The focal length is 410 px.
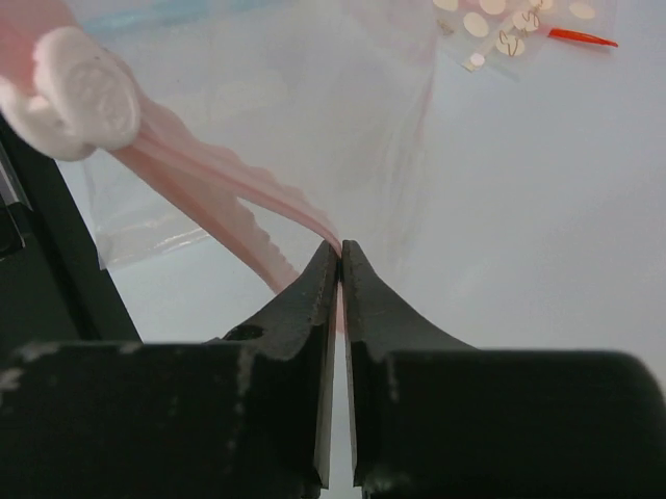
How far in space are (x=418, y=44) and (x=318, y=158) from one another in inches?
8.22

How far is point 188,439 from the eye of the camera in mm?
37

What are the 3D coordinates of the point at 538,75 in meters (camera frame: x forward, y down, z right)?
(0.492, -0.195, 0.241)

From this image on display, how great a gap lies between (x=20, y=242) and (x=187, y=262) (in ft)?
0.470

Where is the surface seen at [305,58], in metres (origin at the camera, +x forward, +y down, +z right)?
(0.484, -0.211, -0.038)

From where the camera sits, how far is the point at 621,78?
20.11 inches

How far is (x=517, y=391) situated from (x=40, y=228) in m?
0.423

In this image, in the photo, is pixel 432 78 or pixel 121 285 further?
pixel 432 78

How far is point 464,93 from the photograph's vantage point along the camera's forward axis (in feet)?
1.519

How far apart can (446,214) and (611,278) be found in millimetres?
160

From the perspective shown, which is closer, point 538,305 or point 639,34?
point 538,305

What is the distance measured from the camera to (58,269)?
341mm

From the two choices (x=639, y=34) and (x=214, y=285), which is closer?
(x=214, y=285)

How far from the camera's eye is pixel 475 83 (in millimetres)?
469

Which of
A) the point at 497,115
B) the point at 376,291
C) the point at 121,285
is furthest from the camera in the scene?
the point at 497,115

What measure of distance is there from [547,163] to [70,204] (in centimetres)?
47.1

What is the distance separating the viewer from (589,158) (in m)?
0.440

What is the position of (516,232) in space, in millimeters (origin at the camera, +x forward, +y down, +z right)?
(385, -6, 169)

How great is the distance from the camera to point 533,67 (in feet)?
1.628

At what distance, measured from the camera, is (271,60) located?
0.480 m

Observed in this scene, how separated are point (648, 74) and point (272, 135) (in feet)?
1.582

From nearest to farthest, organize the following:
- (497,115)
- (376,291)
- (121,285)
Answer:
(376,291) → (121,285) → (497,115)

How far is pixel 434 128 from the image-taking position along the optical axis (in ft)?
1.439
